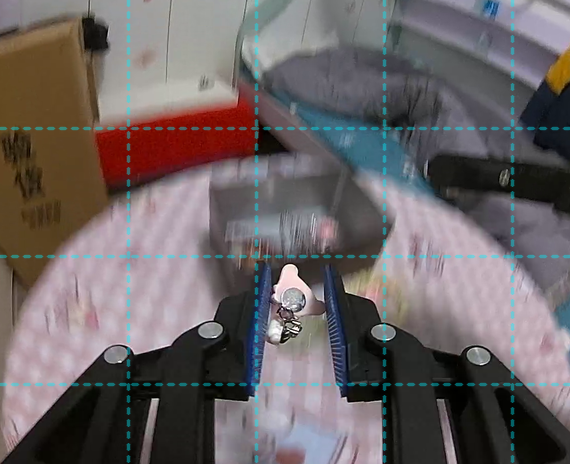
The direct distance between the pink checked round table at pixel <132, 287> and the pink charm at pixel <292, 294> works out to 8 inches.
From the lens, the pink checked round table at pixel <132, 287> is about 10 inches away.
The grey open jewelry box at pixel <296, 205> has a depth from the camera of 13 inches.
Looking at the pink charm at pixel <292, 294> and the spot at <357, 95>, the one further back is the spot at <357, 95>.
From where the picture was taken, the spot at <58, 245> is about 34 inches away.
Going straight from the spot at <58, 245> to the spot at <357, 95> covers 50 inches.
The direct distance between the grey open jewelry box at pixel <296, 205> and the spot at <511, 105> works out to 68 inches.
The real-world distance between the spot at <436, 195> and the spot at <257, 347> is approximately 38 inches.
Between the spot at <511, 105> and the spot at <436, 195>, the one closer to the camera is the spot at <436, 195>.
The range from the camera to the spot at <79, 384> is 2 inches.
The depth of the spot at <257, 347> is 3 inches.
